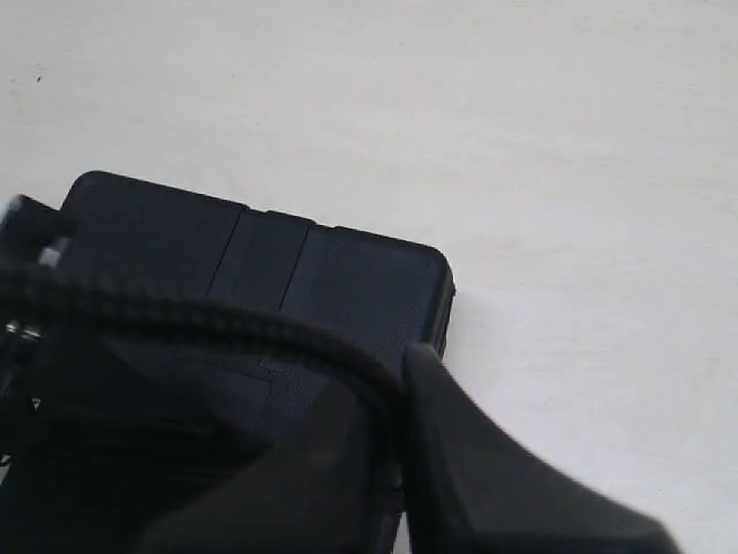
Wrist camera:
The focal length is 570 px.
Seen from the camera, pixel 717,478 lies at a depth of 28.8 cm.
In the comparison between the case at pixel 333,270 and pixel 692,194, the closer to the camera is the case at pixel 333,270.
A string stretched from the case at pixel 333,270 to pixel 460,494 would measure 21.7 cm.
The distance between the lens and pixel 540,227 is 35.0 cm.
Measured in 3D, the distance from pixel 607,305 to pixel 203,30 is 35.3 cm.
